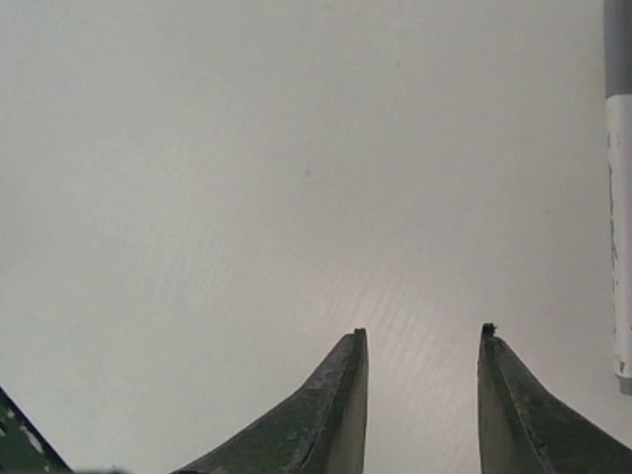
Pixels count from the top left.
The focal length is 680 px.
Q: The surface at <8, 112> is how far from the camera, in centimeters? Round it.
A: 43 centimeters
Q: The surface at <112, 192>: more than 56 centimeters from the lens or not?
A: No
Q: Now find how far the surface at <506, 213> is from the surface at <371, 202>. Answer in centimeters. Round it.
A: 6 centimeters
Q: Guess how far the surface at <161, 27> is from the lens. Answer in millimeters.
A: 341 millimeters
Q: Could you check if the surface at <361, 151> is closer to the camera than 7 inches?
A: No
